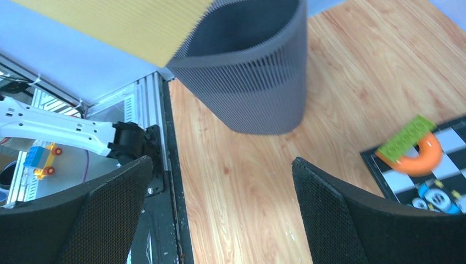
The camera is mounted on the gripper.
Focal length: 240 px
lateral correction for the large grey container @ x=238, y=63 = 15 millimetres right.
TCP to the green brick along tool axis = 190 millimetres.
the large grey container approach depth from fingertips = 181 millimetres.
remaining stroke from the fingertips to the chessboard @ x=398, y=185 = 111 millimetres.
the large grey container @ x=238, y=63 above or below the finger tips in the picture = Above.
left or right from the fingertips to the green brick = Right.
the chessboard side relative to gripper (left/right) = Right.
